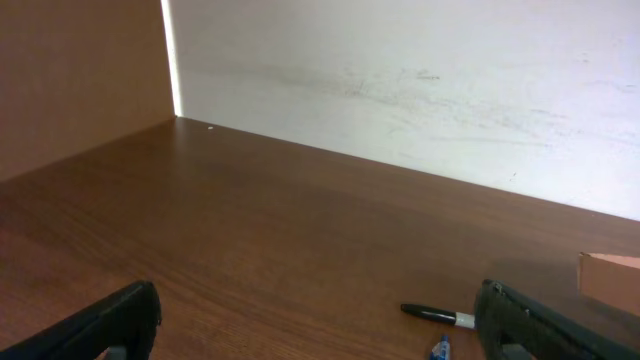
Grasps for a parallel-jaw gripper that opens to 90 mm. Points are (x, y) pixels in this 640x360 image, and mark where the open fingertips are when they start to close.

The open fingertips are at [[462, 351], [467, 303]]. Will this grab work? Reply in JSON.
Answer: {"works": true}

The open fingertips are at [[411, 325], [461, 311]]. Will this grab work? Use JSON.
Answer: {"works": false, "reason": "slips"}

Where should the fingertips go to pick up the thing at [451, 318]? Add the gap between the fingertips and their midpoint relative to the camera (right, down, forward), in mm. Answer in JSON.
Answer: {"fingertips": [[433, 304], [436, 331]], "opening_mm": 32, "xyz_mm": [111, 133, 314]}

